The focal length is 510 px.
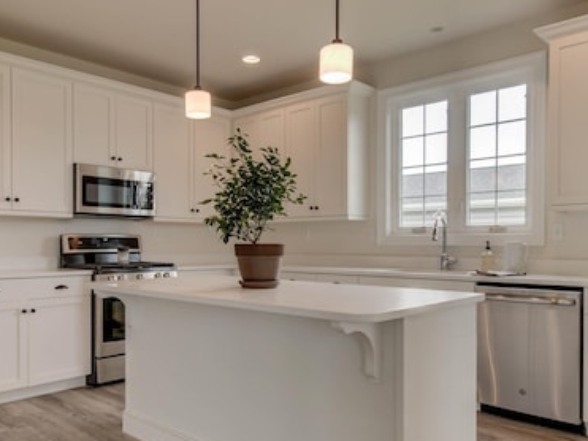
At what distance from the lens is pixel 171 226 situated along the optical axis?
5165 mm

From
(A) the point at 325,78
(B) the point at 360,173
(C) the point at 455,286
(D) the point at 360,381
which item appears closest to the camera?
(D) the point at 360,381

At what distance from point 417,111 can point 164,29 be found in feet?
7.13

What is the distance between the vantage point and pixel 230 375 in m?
2.35

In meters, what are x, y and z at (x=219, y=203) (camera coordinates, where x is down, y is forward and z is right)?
(-0.07, 2.26, -0.33)

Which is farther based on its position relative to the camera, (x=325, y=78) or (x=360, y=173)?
(x=360, y=173)

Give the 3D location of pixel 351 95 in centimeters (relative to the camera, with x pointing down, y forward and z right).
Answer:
(-107, 452, 49)

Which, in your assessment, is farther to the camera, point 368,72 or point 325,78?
point 368,72

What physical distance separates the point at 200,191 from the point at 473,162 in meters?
2.54

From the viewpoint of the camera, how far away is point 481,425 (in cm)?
313

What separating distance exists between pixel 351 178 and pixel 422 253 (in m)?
0.88

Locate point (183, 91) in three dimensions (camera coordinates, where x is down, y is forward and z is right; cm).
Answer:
(-135, 538, -117)

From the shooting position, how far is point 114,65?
4.70m

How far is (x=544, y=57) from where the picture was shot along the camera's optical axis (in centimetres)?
374

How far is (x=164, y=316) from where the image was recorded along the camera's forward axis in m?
2.71

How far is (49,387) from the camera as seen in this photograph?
3694 millimetres

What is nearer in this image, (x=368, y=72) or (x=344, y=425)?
(x=344, y=425)

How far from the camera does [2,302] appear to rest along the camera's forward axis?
341 centimetres

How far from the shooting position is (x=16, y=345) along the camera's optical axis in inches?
137

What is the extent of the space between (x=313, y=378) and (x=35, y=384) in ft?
8.27

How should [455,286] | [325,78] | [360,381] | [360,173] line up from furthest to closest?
[360,173] > [455,286] > [325,78] > [360,381]

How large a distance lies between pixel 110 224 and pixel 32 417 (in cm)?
190

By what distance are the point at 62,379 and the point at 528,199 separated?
369 cm
